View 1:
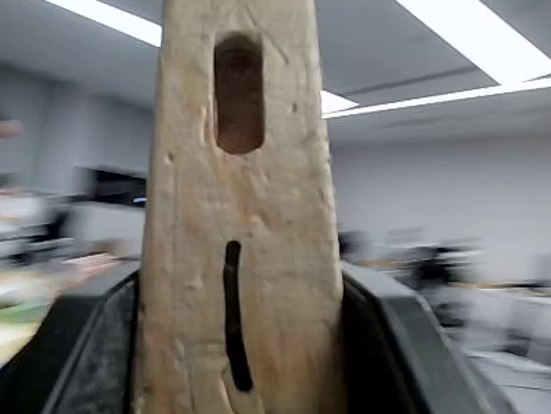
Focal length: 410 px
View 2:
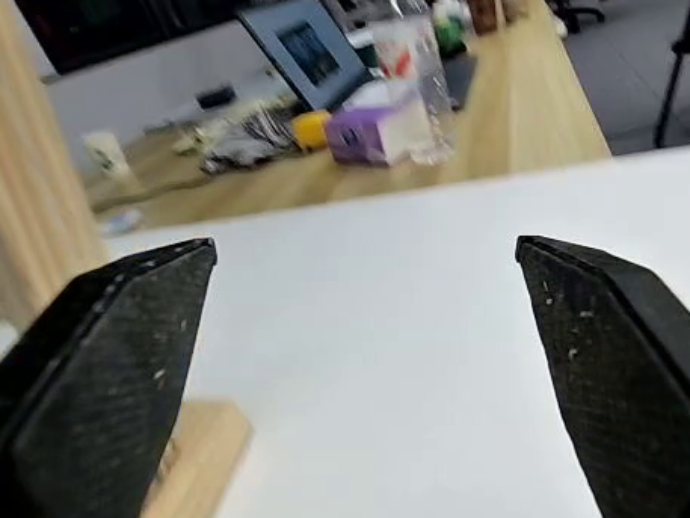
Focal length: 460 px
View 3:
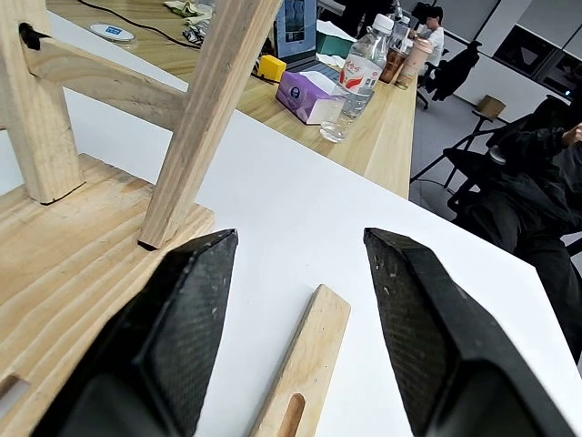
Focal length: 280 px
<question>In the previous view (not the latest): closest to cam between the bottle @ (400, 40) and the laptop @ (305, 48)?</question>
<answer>The bottle</answer>
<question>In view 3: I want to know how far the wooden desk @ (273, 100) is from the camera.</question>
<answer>Approximately 630 millimeters</answer>
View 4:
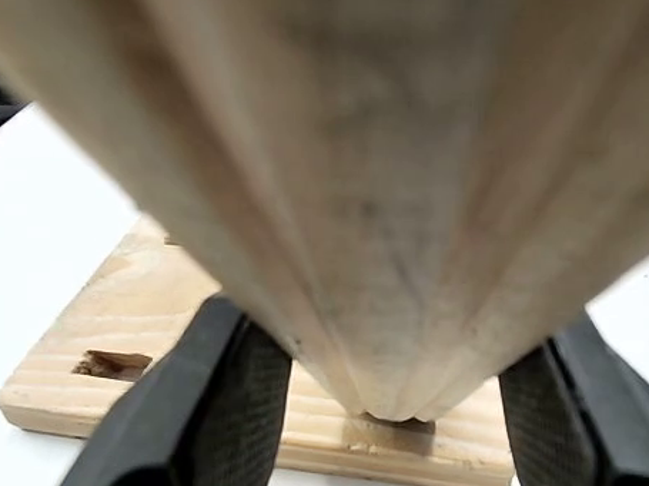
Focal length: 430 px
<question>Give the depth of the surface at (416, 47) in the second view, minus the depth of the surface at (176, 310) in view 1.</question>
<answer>434 millimeters</answer>
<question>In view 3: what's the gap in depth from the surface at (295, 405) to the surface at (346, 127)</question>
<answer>Approximately 382 millimeters</answer>
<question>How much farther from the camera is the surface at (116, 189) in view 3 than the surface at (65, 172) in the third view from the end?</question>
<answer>75 millimeters</answer>
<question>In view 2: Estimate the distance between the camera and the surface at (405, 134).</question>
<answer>Approximately 562 millimeters</answer>
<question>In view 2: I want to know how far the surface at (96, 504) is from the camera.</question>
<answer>Approximately 63 millimeters</answer>
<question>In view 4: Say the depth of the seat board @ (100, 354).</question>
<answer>Approximately 212 millimeters</answer>
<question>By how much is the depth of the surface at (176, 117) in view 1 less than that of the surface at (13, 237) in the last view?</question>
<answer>254 millimeters</answer>
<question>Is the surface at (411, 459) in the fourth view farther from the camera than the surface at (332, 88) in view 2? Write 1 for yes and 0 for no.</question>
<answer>0</answer>
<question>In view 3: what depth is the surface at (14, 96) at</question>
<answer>Approximately 174 millimeters</answer>
